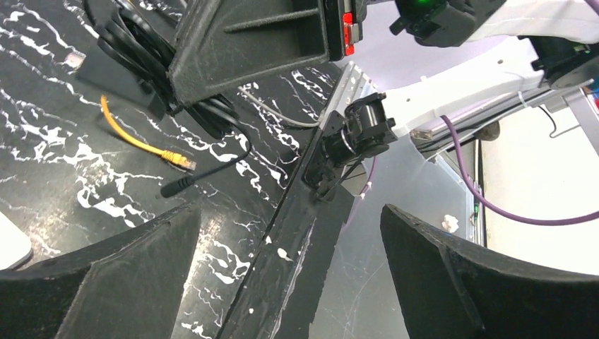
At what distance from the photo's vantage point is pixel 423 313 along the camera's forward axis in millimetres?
100

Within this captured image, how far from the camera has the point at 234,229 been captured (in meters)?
0.416

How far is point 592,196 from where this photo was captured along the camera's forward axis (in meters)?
2.118

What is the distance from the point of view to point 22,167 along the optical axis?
0.304m

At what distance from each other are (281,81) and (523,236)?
2572 mm

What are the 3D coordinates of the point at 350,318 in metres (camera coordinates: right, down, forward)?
(0.088, 0.228, 0.476)

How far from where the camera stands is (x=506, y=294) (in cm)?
6.1

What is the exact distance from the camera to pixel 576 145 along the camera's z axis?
7.994 ft

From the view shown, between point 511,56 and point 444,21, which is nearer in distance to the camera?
point 444,21

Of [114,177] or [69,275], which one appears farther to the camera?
[114,177]

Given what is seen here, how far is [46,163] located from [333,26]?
0.332 meters

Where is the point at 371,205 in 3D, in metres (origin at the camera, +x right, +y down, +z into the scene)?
(0.153, 0.065, 0.606)

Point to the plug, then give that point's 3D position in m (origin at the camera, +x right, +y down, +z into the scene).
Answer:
(186,162), at (-0.140, -0.013, 0.395)

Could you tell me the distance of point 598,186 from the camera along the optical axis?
6.962ft

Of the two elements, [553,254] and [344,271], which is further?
[553,254]

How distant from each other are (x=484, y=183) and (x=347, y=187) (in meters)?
2.919

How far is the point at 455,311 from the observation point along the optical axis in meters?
0.081

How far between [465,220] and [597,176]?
219.1cm
